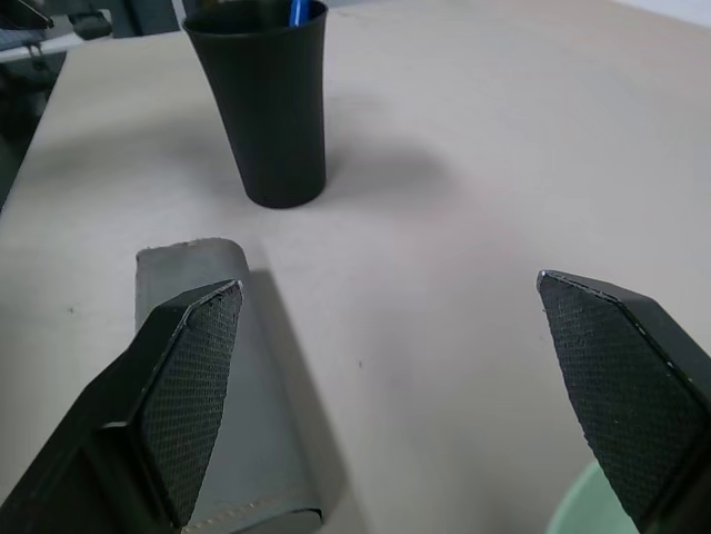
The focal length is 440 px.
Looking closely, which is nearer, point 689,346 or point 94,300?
point 689,346

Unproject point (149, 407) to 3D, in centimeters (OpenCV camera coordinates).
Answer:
(-2.7, 1.9, 6.0)

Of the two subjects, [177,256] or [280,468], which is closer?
[280,468]

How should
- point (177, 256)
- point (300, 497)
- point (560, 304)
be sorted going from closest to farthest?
point (560, 304) → point (300, 497) → point (177, 256)

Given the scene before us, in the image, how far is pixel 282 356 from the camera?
8.62 inches

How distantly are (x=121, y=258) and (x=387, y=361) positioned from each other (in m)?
0.191

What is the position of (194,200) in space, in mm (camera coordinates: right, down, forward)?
(-116, -50, 331)

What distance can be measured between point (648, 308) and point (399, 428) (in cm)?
13.4

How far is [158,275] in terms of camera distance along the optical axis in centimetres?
21.7

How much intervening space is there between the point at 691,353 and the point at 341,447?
14.4 centimetres

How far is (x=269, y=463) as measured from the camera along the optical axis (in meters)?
0.157

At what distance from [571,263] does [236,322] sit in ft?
0.713

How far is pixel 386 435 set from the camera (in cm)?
18.5

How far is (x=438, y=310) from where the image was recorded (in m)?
0.234

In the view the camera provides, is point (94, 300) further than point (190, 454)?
Yes

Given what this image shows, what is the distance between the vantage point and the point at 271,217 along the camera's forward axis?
1.011ft

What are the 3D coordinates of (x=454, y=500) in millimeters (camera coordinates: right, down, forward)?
(40, 88, 166)

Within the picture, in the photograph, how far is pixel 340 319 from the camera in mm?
236

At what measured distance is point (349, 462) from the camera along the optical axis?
177 mm

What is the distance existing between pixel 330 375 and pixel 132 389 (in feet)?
0.506

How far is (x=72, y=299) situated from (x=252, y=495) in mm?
187

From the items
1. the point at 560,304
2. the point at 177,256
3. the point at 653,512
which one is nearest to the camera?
the point at 653,512

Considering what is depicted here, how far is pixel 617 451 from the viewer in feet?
0.239
